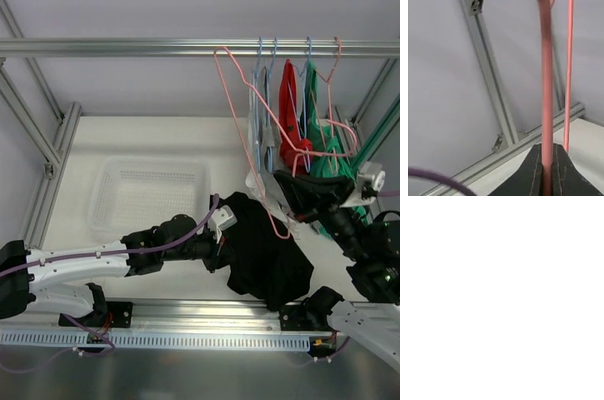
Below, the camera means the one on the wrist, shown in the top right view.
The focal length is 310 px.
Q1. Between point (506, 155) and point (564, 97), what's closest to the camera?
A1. point (506, 155)

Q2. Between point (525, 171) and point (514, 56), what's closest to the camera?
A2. point (525, 171)

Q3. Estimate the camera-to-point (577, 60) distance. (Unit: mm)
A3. 1000

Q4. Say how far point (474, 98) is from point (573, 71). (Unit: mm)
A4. 351

